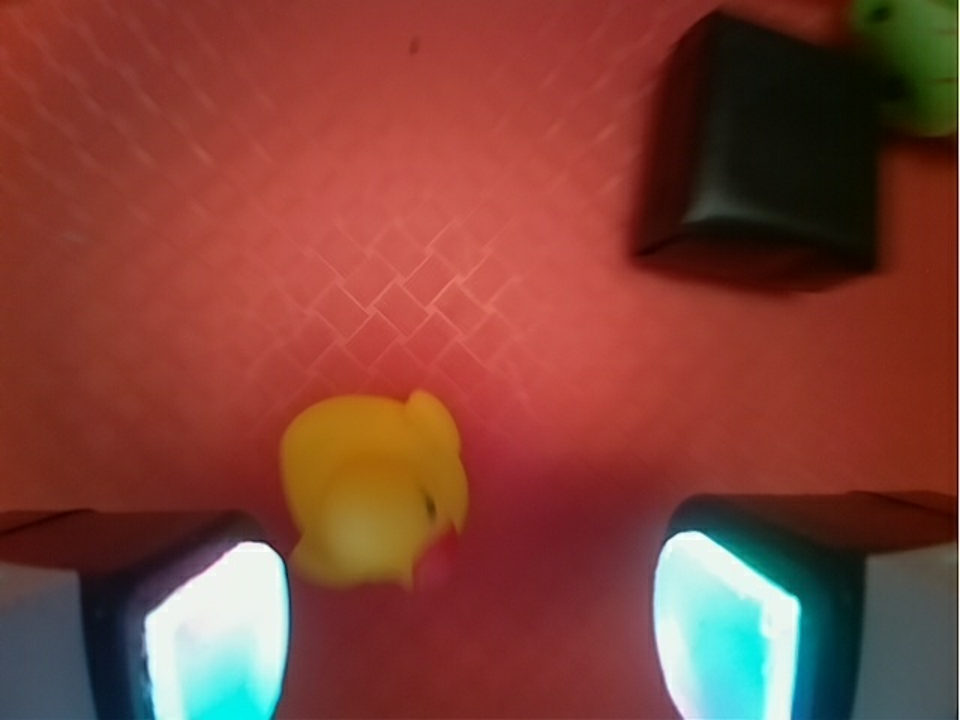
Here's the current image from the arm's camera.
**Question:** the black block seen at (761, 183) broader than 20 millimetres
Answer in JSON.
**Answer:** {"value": true}

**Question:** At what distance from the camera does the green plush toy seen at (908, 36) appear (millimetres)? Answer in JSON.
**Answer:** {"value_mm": 89}

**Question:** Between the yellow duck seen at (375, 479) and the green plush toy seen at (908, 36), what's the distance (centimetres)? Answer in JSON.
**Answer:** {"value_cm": 14.0}

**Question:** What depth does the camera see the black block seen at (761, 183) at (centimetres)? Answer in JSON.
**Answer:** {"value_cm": 8.3}

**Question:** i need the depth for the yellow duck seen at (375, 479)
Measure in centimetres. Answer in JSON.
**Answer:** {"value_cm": 7.2}

